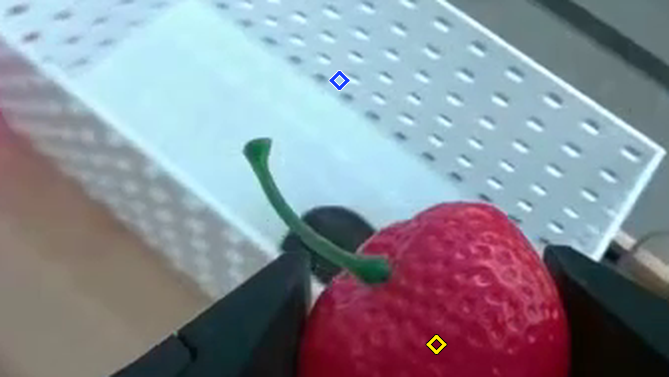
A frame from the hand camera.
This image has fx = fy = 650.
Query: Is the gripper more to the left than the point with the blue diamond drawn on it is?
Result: no
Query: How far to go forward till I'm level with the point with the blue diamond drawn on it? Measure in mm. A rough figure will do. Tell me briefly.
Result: 278 mm from the fingertips.
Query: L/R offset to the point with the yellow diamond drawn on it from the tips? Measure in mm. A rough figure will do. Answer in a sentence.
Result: For the point with the yellow diamond drawn on it: 3 mm to the left.
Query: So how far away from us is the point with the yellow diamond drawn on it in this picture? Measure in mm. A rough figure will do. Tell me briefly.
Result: About 83 mm from the camera.
